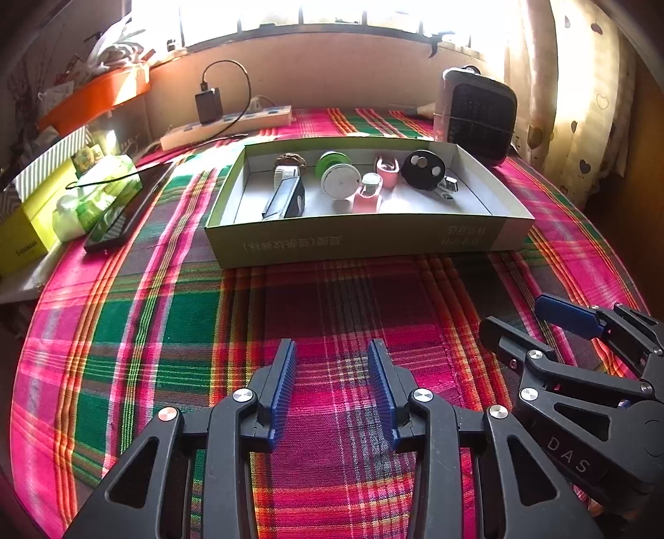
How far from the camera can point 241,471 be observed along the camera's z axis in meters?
0.048

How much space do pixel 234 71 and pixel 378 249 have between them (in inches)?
22.14

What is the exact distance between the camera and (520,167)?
1.074 ft

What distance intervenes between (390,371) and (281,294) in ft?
0.275

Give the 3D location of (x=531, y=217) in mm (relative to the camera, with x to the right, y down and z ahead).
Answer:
(161, -52, 155)

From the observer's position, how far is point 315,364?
4.89 inches

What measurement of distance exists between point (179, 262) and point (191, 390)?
101mm

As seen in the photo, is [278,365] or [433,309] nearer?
[278,365]

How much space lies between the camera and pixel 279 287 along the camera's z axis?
6.08 inches

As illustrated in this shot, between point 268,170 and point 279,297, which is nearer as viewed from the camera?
point 279,297

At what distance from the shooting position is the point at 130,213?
21.7 centimetres

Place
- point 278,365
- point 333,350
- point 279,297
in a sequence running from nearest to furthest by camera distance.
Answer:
point 278,365
point 333,350
point 279,297

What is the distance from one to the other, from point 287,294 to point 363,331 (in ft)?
0.164

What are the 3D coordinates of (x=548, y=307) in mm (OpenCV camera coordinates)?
(145, 17, 126)

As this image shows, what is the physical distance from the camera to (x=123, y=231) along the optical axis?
184 millimetres

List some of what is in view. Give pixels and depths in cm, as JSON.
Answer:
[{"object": "shallow green-sided box", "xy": [360, 243], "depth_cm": 15.6}, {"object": "power strip", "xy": [196, 134], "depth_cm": 35.9}, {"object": "green-and-white spool", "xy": [337, 173], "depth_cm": 19.2}, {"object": "plaid-covered table", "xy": [174, 324], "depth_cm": 13.6}]

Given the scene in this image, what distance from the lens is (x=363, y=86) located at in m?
0.457

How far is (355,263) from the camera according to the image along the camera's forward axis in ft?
0.547
